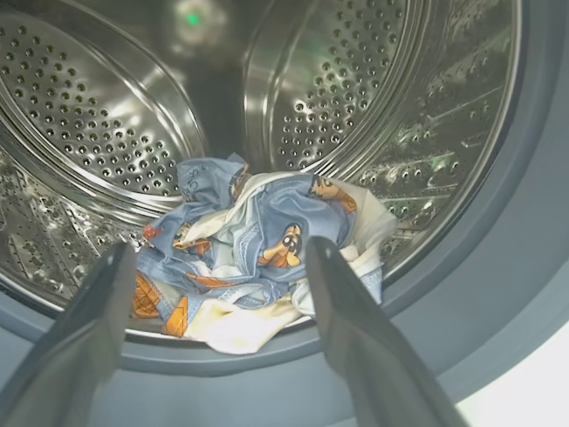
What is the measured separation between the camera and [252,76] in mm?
439

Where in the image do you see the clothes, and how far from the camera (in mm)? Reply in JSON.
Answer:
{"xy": [268, 219], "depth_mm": 285}

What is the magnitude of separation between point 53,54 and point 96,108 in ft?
0.23

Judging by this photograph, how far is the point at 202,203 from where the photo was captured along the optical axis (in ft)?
1.01

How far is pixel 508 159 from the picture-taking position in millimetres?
219

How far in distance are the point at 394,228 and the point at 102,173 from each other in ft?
1.15

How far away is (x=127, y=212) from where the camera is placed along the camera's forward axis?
49.0 centimetres

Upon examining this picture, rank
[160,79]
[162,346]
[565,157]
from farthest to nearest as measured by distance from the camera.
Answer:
[160,79] > [162,346] > [565,157]

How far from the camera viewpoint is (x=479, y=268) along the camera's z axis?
224 mm

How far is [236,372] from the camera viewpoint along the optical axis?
10.00 inches

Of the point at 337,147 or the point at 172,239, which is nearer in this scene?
the point at 172,239

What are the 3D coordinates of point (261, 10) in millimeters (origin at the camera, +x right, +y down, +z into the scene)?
(-22, -199, 405)

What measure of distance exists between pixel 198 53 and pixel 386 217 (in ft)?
0.83

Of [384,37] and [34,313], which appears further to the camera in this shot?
[384,37]

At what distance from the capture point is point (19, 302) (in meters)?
0.23

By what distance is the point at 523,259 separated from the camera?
20.0 centimetres

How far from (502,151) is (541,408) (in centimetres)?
13.5

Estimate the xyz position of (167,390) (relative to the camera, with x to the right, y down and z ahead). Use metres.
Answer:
(-0.063, 0.096, 0.234)
